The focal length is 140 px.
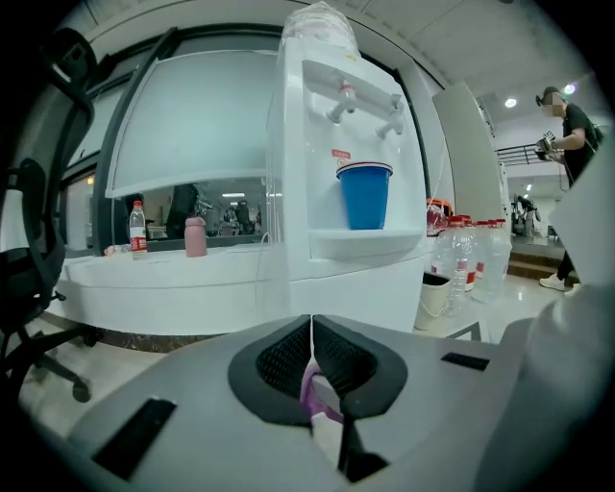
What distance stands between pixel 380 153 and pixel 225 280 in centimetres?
53.5

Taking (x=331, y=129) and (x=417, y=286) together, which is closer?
(x=331, y=129)

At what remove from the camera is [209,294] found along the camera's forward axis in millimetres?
412

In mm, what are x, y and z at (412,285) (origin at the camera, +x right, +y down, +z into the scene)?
(209, 81, 250)

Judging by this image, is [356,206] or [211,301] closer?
[356,206]

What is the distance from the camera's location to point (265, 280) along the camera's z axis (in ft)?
1.54

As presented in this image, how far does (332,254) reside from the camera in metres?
0.17

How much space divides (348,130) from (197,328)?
27.69 inches

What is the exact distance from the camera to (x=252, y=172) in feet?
2.41

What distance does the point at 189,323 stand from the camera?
391mm

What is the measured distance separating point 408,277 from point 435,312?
0.46 m

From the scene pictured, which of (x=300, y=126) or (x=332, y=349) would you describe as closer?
(x=332, y=349)

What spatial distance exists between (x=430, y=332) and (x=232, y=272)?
0.83 meters

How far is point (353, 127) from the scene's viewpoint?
20.8 cm

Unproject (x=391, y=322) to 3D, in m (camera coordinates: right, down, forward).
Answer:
(0.161, 0.150, 0.240)

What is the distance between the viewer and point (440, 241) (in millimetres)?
648

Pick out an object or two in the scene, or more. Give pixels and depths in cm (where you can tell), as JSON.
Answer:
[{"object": "purple cloth", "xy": [309, 396]}, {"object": "person", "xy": [569, 125]}, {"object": "cup", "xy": [364, 195], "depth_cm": 15.8}]

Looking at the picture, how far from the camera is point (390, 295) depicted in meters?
0.23
